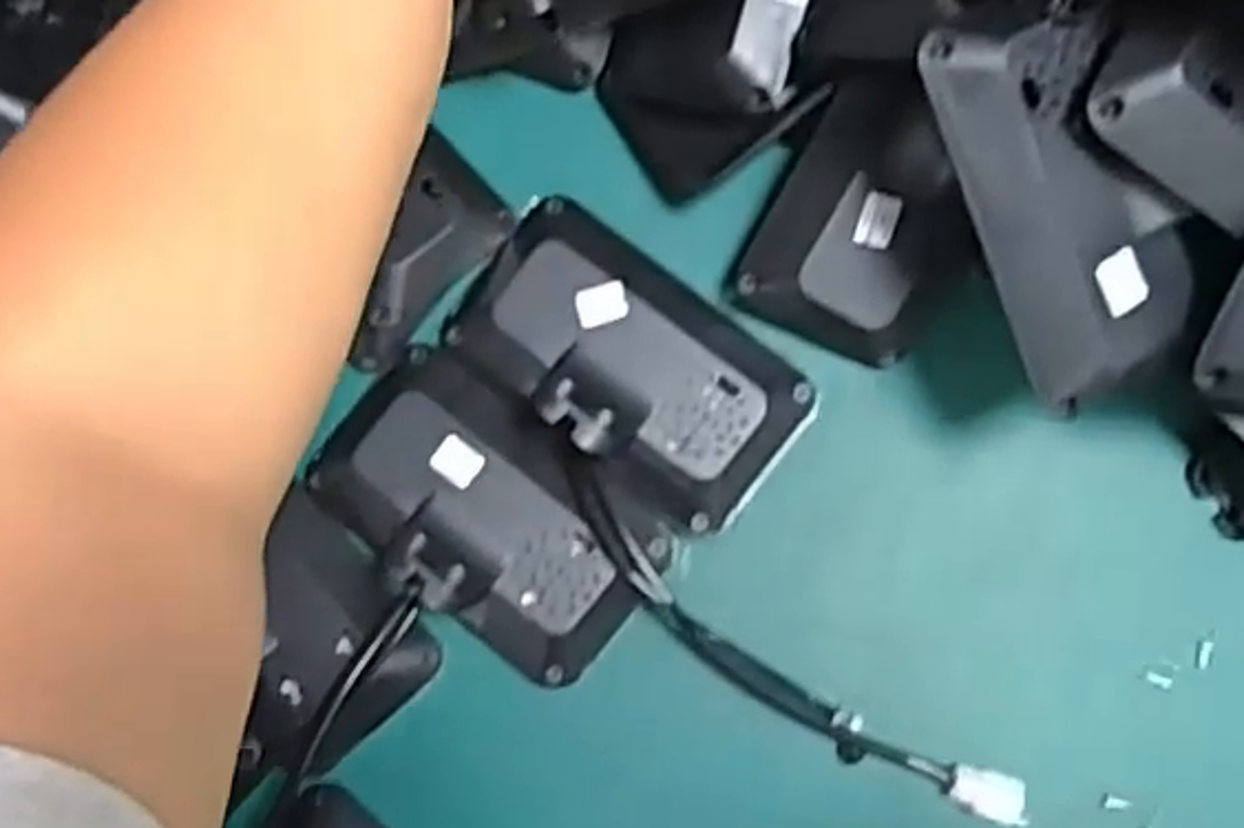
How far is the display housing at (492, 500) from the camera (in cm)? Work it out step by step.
Edge pixels: (351, 411), (621, 626)
Actual span ~ 15.7 cm
Span in the image = sqrt((621 - 351)**2 + (626 - 411)**2) = 345 px
Focal length ~ 1230 px
Distance from the camera = focal length * actual span / span in the image = 1230 * 15.7 / 345 = 56.0 cm
